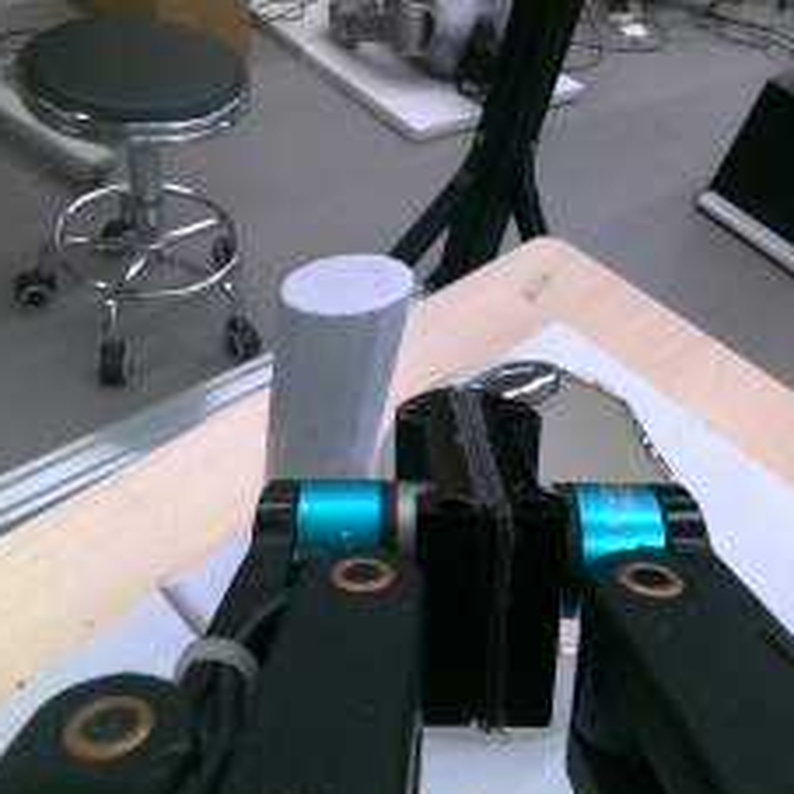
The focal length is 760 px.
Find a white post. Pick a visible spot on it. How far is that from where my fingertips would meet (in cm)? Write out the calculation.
Where the fingertips would meet: pixel (453, 469), depth ≈ 11.4 cm
White post: pixel (341, 376), depth ≈ 11.7 cm
Forward = object depth - fingertip depth = 11.7 - 11.4 = 0.3 cm
Right of the fingertips ≈ -1.7 cm
Down from the fingertips ≈ -1.4 cm
Straight-line distance = sqrt(forward^2 + right^2 + down^2) = sqrt(0.3^2 + (-1.7)^2 + (-1.4)^2) = 2.2 cm
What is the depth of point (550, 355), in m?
0.513
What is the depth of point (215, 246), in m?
1.445
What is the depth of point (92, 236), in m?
1.413
